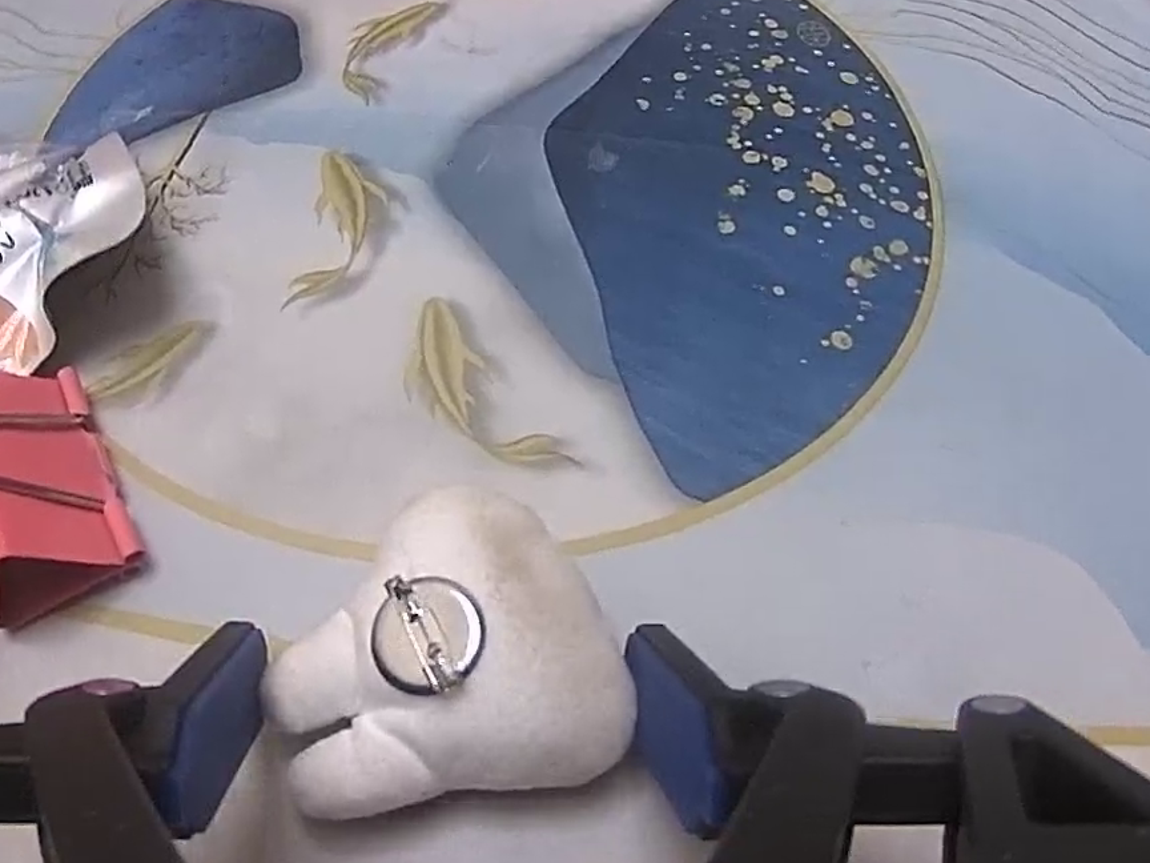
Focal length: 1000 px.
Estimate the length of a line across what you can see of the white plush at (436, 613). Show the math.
Physical span ≈ 4.3 cm
Opposite edges: (419, 498), (462, 790)
Span in the image = √((462 - 419)² + (790 - 498)²) = 295 px
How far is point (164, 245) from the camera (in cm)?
23.5
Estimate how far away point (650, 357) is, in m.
0.208
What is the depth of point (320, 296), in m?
0.222
